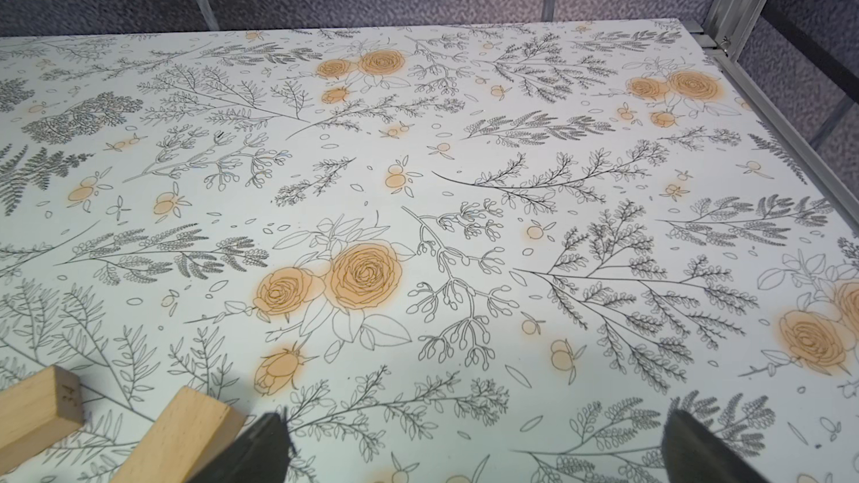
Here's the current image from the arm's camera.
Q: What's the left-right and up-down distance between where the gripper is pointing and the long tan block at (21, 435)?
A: 17.2 centimetres to the left and 4.9 centimetres down, then it's aligned.
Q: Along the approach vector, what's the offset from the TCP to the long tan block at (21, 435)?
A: Approx. 3.2 centimetres.
